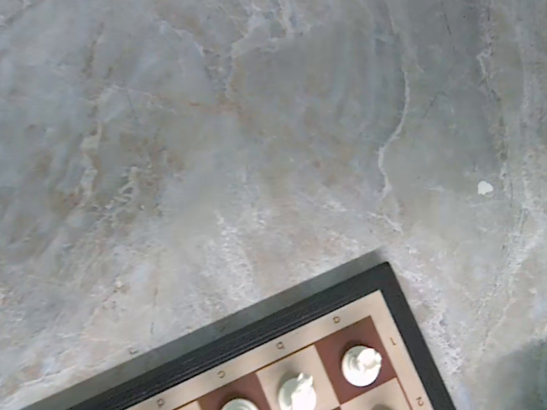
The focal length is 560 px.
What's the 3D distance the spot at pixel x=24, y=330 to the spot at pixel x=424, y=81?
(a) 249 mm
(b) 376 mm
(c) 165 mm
(a)
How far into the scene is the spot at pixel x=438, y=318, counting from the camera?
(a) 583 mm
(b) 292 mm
(b)
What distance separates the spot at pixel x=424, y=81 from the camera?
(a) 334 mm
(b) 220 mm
(a)
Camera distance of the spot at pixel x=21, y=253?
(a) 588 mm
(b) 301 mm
(b)
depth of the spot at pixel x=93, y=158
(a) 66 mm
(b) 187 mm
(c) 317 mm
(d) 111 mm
(c)
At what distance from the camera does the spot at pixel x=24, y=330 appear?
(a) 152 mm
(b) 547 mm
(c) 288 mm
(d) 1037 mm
(c)
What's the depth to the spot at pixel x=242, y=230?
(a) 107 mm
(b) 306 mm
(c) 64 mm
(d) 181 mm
(b)
